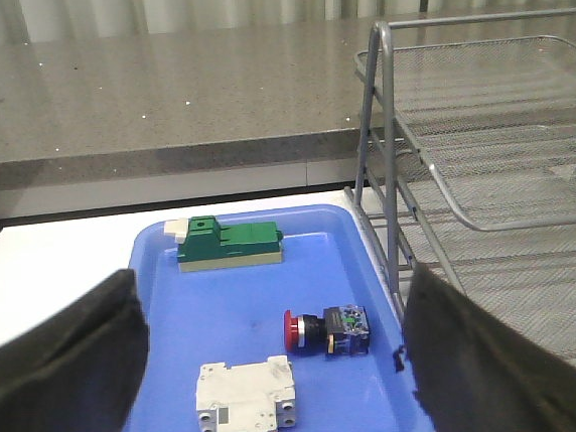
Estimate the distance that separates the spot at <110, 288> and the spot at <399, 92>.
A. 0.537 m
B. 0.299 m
A
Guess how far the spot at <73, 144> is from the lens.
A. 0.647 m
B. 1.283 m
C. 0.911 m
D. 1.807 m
A
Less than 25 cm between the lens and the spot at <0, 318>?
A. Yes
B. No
B
